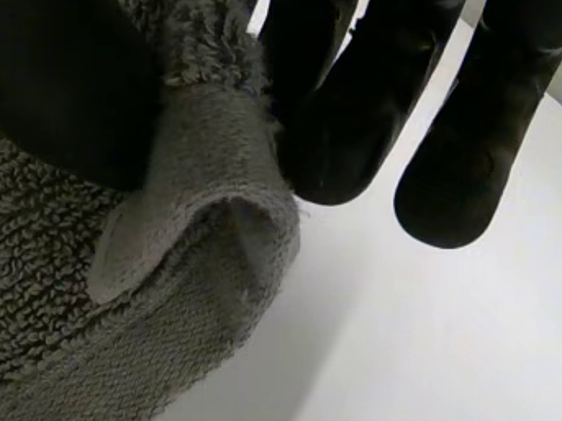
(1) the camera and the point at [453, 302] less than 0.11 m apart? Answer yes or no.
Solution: no
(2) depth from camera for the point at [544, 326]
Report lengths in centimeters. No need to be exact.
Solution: 31
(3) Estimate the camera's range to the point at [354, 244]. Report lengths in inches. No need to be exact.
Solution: 10
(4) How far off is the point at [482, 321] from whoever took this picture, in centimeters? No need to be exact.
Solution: 28
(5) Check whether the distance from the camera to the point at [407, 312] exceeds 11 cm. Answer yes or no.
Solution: yes
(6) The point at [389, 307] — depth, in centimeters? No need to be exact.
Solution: 25
